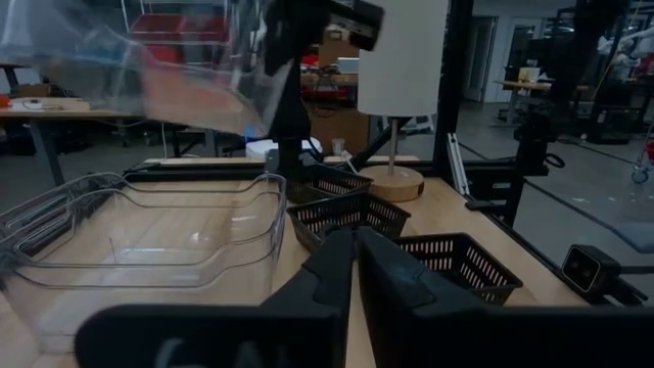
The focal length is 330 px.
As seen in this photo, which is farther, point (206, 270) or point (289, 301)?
point (206, 270)

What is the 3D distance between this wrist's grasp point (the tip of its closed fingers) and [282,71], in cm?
29.0

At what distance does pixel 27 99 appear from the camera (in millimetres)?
2257

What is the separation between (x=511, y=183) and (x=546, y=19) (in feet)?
16.33

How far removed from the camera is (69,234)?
520 millimetres

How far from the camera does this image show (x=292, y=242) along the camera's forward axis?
51.6cm

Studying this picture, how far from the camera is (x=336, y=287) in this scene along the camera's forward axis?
6.5 cm

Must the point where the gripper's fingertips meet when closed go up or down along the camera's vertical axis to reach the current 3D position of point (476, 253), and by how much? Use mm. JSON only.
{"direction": "down", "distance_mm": 63}

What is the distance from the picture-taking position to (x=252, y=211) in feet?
2.05

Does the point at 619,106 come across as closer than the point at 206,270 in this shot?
No

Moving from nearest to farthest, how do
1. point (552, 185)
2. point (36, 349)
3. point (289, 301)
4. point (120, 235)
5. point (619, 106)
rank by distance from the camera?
1. point (289, 301)
2. point (36, 349)
3. point (120, 235)
4. point (552, 185)
5. point (619, 106)

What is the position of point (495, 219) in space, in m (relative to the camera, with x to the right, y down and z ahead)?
(0.309, 0.059, 0.615)

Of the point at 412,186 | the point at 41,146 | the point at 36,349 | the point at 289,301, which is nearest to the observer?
the point at 289,301

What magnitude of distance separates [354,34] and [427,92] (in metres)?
0.31

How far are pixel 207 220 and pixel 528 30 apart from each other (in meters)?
5.46

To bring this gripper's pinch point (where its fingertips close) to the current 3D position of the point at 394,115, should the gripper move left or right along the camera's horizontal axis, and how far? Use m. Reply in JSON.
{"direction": "right", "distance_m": 0.113}

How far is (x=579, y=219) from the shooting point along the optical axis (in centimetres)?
246.5

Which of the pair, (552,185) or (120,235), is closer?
(120,235)

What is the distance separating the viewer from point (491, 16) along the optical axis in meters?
4.58

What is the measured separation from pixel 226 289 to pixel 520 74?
4.55 meters

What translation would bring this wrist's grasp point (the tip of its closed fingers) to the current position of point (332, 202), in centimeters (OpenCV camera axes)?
(-0.5, 0.6, 43.1)

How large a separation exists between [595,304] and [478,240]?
17.1 centimetres

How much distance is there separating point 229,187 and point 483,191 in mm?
626

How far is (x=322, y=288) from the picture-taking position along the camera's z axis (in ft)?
0.21

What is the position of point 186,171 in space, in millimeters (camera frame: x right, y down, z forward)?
(-335, -38, 772)

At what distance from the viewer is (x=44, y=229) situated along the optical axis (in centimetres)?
52.3

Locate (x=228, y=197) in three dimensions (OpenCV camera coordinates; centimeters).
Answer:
(-20.7, 2.1, 67.7)
